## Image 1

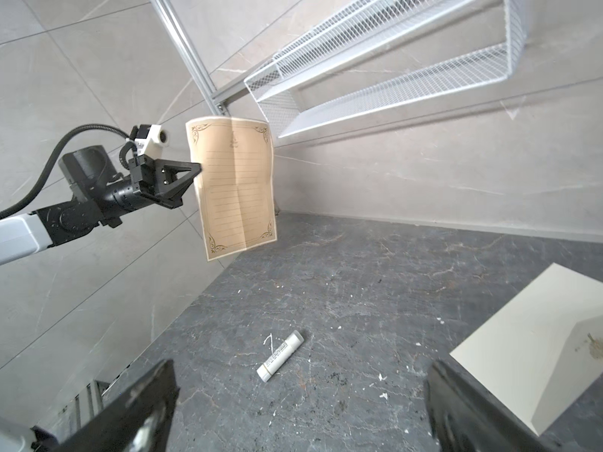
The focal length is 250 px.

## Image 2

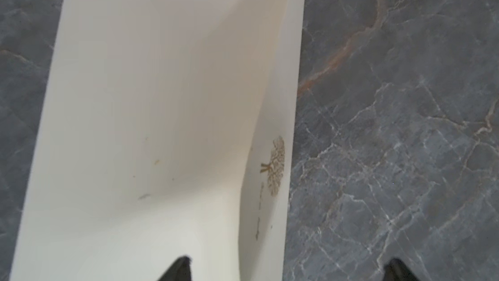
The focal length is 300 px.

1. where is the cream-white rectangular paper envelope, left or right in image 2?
left
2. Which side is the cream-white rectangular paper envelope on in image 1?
right
